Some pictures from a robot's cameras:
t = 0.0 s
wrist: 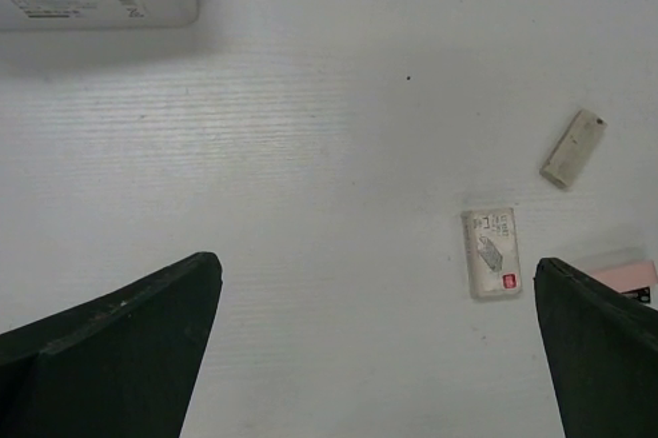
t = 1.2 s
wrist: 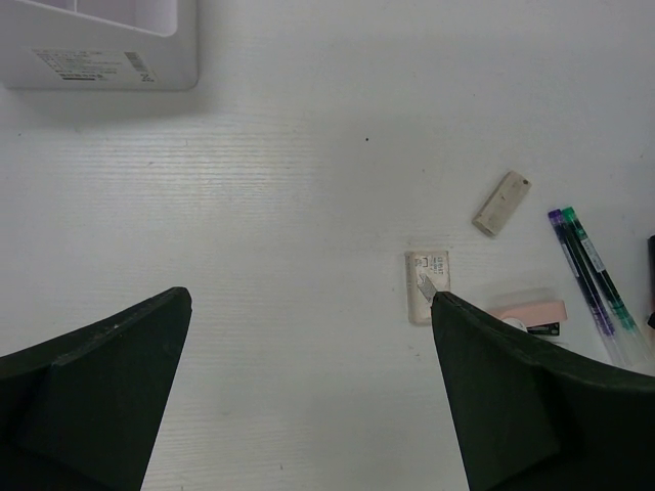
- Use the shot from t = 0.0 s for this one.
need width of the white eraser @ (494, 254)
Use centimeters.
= 3.1
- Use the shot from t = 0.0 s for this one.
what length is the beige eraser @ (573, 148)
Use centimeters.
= 5.6
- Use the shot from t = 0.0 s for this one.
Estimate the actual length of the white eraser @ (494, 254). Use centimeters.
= 5.3
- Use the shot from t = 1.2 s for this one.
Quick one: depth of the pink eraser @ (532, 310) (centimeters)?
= 29.9
